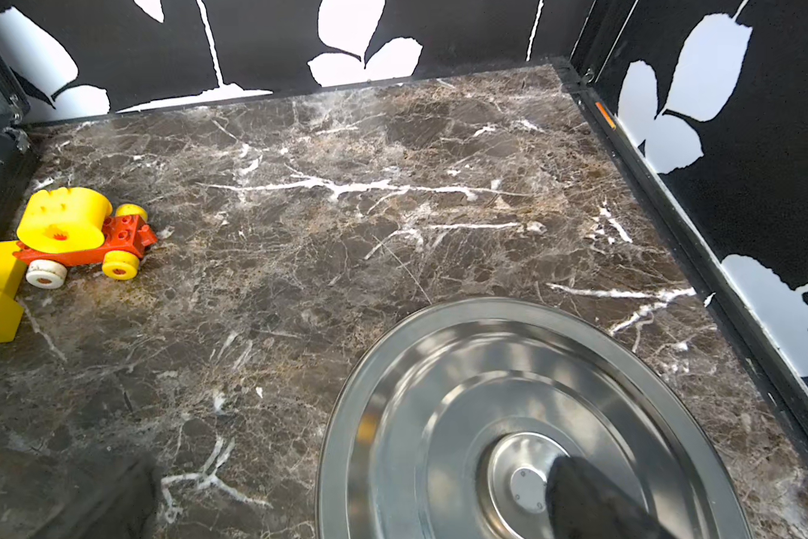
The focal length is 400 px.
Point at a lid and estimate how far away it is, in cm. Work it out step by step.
Pixel: (494, 386)
Edge pixels: (324, 445), (710, 445)
Apparent size = 710 − 324 = 386 px
Actual size ≈ 26.1 cm
Depth = focal length × actual size / apparent size = 400 × 26.1 / 386 = 27.0 cm
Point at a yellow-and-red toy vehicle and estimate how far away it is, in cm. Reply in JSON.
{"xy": [71, 228], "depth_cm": 32.0}
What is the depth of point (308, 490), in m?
0.269
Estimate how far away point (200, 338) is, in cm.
32.7
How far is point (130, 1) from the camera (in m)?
0.419
